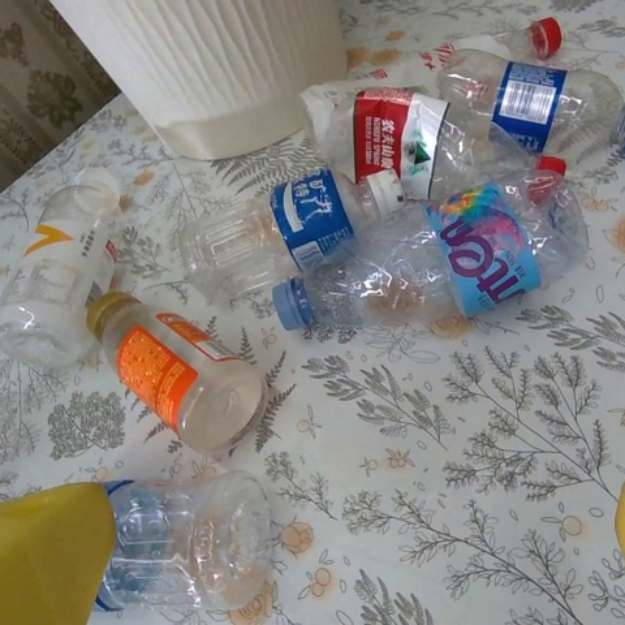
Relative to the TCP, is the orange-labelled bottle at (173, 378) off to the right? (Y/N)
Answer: N
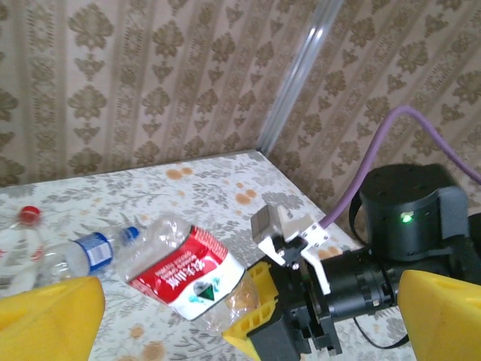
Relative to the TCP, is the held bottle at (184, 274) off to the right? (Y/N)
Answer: N
